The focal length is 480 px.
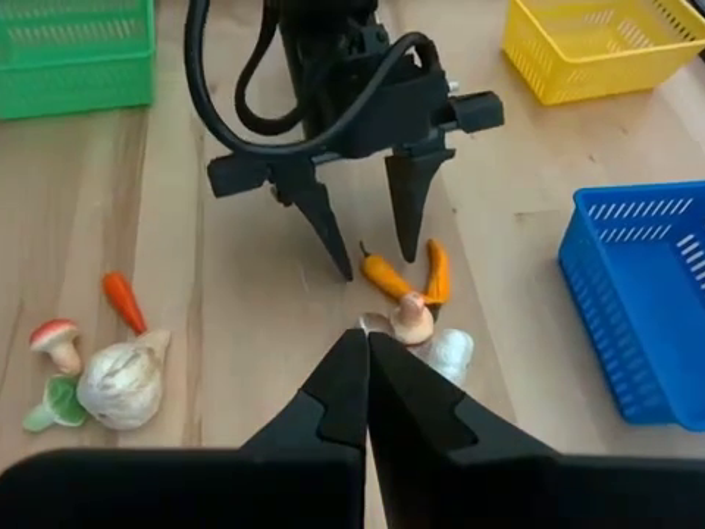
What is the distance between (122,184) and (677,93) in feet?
1.661

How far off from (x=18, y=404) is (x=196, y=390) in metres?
0.104

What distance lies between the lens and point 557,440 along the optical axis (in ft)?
0.945

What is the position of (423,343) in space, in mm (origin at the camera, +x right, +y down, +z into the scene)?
(44, 50, 303)

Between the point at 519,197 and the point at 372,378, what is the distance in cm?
33.1

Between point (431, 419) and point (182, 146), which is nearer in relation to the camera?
point (431, 419)

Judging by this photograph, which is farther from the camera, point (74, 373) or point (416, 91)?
point (74, 373)

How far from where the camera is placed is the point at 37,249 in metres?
0.321

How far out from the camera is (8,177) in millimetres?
350

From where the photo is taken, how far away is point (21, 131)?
0.374 m

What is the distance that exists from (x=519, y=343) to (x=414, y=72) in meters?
0.183

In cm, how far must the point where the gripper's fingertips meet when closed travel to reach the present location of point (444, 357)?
17.8

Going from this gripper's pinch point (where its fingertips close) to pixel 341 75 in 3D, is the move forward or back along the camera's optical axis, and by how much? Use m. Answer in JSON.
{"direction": "forward", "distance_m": 0.146}

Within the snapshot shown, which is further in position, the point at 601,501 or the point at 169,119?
the point at 169,119

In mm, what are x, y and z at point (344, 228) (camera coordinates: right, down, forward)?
(-6, -26, 352)

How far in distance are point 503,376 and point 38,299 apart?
0.306 m

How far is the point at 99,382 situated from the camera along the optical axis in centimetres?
23.7

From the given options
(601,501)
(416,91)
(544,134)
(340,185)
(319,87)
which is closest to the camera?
(601,501)

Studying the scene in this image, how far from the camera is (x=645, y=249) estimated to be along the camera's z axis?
14.21 inches

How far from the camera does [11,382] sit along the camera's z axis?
0.274 metres

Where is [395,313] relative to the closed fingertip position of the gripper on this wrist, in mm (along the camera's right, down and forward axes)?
(23, 13, 200)

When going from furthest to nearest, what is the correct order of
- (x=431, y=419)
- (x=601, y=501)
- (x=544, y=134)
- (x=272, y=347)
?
1. (x=544, y=134)
2. (x=272, y=347)
3. (x=431, y=419)
4. (x=601, y=501)

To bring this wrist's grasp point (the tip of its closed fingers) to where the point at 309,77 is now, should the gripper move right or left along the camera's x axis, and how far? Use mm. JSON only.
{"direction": "left", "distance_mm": 29}

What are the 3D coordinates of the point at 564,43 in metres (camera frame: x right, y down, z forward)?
(0.212, -0.222, 0.488)

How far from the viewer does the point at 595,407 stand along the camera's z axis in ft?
0.985

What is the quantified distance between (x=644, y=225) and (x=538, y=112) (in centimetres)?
14.4

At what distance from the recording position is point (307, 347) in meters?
0.303
